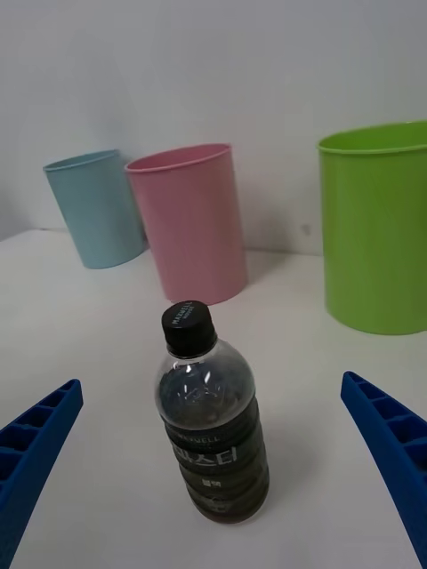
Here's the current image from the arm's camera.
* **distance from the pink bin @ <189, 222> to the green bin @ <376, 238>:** 243 mm
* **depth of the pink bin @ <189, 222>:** 496 mm
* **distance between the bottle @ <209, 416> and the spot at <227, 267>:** 354 mm
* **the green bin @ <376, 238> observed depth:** 378 mm
